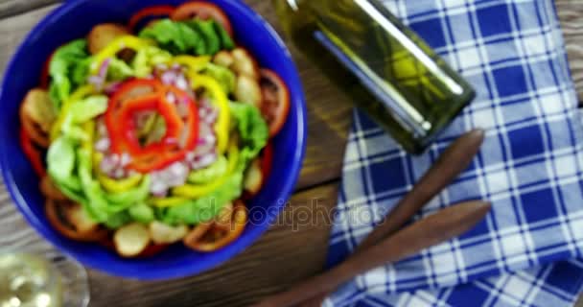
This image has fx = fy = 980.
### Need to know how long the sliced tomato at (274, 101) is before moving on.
0.05 meters end to end.

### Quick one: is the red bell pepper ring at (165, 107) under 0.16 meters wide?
yes

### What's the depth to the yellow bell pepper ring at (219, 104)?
Approximately 0.77 meters.

